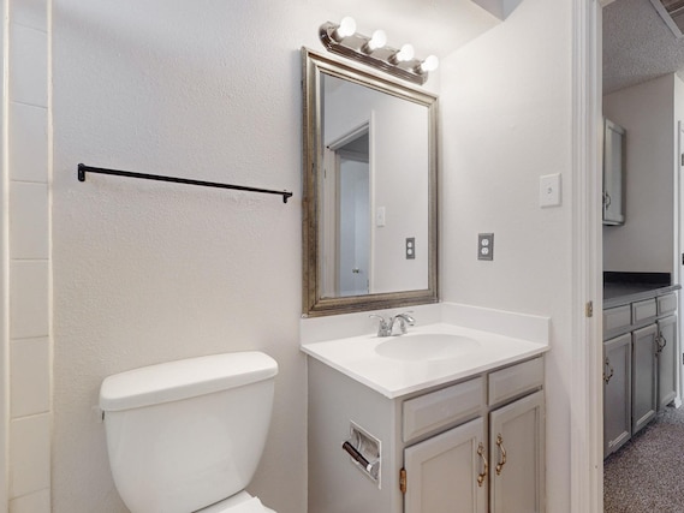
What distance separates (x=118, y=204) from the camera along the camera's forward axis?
3.59ft

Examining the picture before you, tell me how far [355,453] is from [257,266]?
27.5 inches

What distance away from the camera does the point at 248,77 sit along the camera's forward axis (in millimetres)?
1301

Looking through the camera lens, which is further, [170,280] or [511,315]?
[511,315]

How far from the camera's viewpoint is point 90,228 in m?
1.05

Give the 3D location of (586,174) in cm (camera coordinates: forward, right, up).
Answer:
(126, 86, 29)

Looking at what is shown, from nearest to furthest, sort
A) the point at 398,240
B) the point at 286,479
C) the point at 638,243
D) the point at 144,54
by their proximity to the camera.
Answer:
1. the point at 144,54
2. the point at 286,479
3. the point at 398,240
4. the point at 638,243

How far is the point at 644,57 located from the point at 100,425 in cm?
340

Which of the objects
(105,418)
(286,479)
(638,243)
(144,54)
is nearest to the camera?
(105,418)

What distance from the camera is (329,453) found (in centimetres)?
126

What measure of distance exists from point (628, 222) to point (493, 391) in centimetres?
235

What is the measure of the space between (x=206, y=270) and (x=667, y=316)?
9.13 feet

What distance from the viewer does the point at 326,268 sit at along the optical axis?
1.45 meters

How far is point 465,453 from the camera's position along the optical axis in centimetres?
111

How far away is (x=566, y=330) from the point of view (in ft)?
4.26

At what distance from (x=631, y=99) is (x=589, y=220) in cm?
221

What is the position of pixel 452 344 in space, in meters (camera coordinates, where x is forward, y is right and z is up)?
(1.52, 0.47, -0.37)

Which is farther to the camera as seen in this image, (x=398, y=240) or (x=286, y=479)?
(x=398, y=240)

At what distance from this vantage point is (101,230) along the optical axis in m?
1.07

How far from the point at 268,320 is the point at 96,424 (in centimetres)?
57

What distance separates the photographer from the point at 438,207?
176cm

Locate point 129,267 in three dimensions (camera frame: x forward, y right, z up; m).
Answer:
(1.11, -0.64, -0.03)

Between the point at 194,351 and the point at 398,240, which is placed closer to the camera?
the point at 194,351
